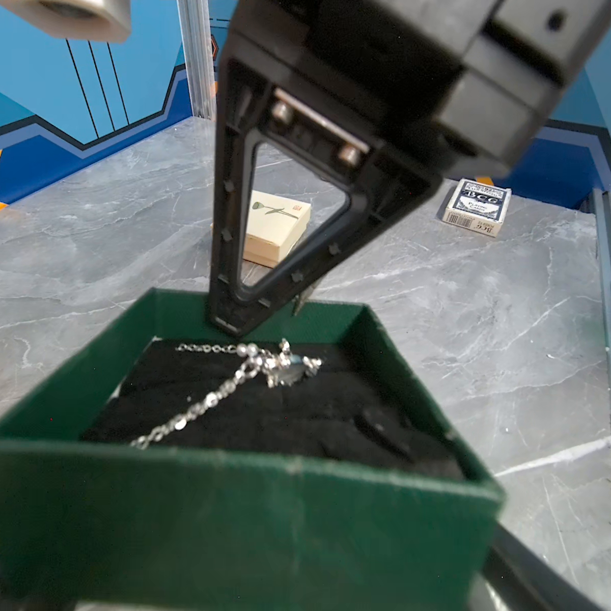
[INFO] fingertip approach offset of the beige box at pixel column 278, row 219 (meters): 0.326
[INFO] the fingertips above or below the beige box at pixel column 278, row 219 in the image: below
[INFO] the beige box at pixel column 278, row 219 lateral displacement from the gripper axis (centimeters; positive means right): +1.8
